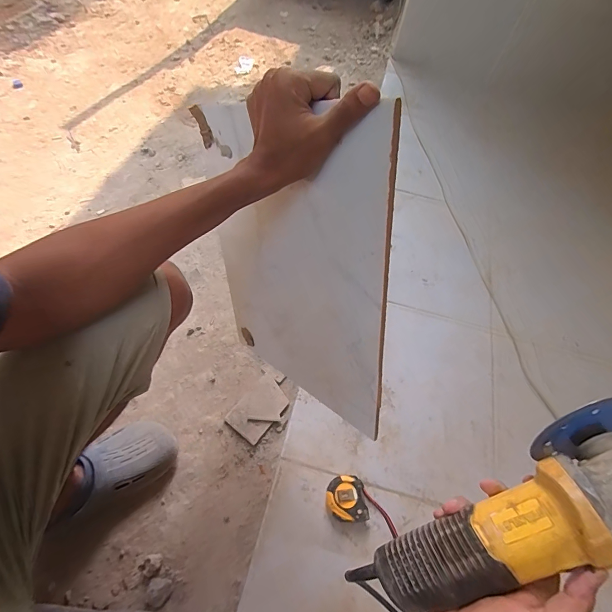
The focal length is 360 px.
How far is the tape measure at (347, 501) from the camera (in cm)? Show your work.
Opposite edges: (346, 474), (346, 522)
Actual span ≈ 8.2 cm
Span in the image = 522 - 474 = 48 px
Distance from the camera = focal length · actual span / span in the image = 360 · 8.2 / 48 = 61.5 cm
